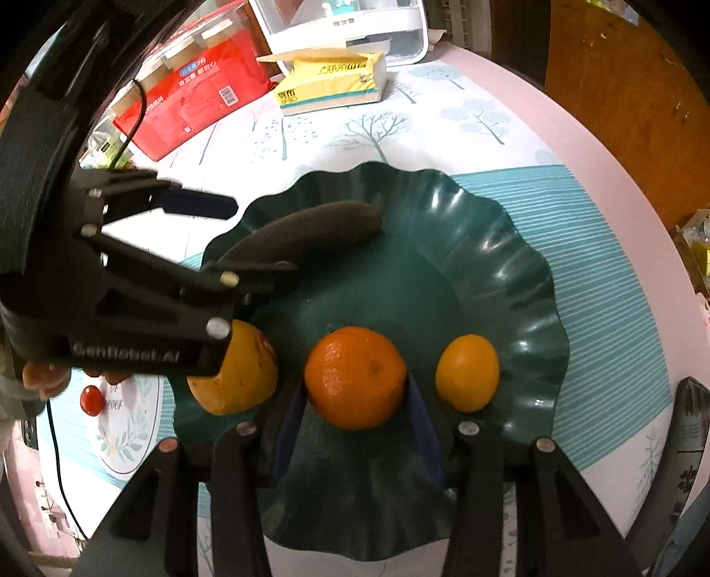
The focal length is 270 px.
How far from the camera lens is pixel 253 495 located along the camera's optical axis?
54mm

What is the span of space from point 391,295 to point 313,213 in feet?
0.225

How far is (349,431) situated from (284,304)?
87mm

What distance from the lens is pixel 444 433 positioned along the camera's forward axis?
0.242 feet

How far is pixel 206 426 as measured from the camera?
0.136 m

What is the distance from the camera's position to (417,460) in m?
0.115

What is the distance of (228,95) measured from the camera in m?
0.330

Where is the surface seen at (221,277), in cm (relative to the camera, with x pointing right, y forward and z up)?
(-5.2, 9.5, 1.1)

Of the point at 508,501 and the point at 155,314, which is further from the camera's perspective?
the point at 508,501

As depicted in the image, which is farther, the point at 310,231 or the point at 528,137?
the point at 528,137

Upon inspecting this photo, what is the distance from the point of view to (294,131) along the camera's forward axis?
26.9 cm

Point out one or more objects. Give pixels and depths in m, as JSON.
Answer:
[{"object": "orange", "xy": [355, 377], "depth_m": 0.100}]

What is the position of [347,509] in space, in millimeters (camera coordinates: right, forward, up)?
(-4, 107, -101)

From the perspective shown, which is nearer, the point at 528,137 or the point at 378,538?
the point at 378,538

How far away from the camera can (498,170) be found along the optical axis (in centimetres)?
18.4

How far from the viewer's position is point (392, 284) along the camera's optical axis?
15.7 centimetres

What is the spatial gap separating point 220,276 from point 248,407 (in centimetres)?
6.5

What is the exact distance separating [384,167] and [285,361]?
0.474ft
